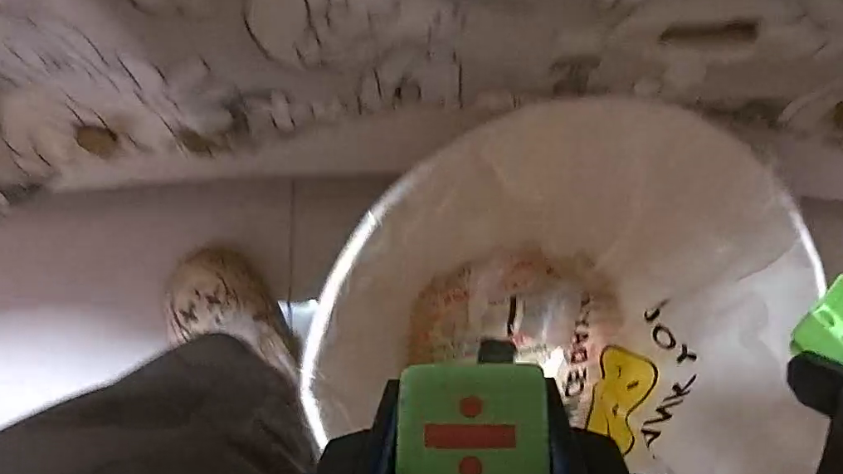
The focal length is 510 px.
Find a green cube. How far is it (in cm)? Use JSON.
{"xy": [474, 427], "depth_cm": 8.9}
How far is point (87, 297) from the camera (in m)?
0.43
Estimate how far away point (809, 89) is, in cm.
14.9
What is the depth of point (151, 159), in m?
0.20
